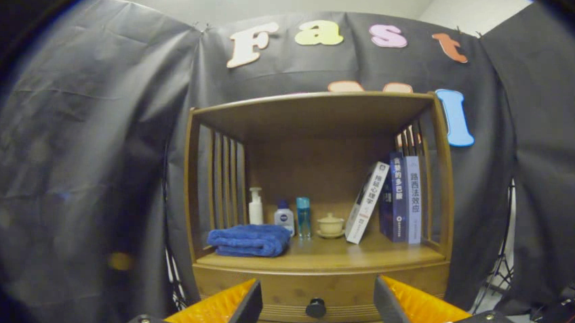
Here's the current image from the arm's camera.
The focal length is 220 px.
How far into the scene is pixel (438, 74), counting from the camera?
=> 0.816 m
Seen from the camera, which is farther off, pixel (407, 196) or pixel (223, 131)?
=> pixel (223, 131)
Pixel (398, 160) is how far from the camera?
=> 0.536 m
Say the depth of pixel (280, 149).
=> 0.798 m
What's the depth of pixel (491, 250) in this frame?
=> 0.653 m
